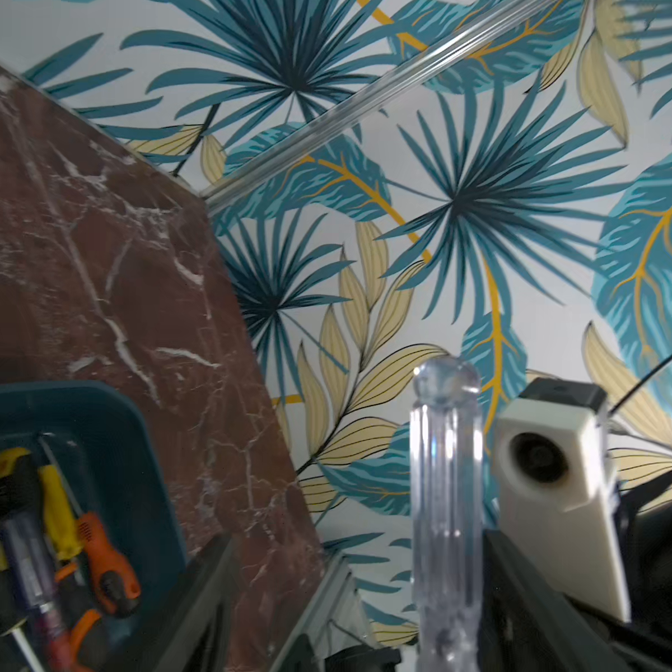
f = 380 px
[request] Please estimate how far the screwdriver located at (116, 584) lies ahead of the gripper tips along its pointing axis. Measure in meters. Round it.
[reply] about 0.12 m
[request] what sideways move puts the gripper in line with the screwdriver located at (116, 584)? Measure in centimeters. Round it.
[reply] left: 19 cm
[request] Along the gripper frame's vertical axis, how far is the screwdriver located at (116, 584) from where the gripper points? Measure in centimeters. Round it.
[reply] down: 21 cm
